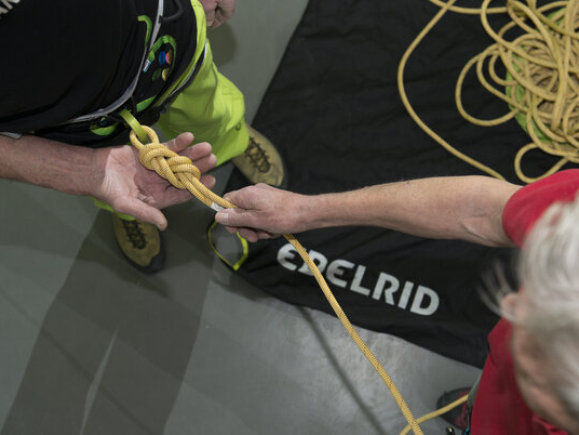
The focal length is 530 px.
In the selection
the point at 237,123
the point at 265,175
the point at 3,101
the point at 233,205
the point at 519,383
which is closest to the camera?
the point at 519,383

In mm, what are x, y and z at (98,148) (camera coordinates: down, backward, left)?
(-135, -1031, 377)

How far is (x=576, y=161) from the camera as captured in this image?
163 cm

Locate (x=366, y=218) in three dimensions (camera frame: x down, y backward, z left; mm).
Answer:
(1, -982, -141)

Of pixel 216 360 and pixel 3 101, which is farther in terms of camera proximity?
pixel 216 360

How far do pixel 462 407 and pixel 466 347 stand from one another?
0.16m

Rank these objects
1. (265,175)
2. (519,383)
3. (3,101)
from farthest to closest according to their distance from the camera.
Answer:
(265,175) > (3,101) > (519,383)

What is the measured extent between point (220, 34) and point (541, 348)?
59.4 inches

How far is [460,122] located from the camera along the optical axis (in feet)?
5.50

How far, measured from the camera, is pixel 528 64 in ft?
5.56

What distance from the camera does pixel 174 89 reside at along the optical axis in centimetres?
104

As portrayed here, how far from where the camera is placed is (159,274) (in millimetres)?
1563

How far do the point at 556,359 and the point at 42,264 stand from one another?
1448 mm

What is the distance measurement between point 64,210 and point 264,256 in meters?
0.64

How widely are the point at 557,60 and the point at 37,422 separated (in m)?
1.87

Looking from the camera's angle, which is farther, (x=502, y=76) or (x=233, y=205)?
(x=502, y=76)

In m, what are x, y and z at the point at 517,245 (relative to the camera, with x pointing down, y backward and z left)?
(0.04, -0.74, -0.31)

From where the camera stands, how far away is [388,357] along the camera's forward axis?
1500 millimetres

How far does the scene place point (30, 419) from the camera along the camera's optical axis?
144 cm

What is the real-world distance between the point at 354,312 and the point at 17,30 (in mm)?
1108

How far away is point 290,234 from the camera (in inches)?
42.6

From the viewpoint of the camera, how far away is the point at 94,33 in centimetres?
77
